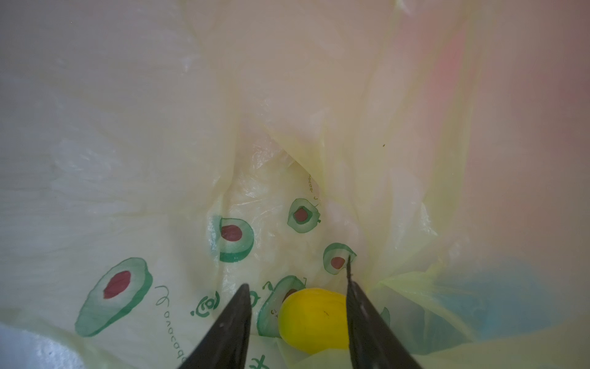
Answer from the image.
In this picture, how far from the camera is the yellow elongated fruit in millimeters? Somewhere near 197 millimetres.
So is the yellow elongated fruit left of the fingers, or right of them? My answer: right.
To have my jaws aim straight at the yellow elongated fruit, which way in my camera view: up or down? Shift down, then it points at the yellow elongated fruit.
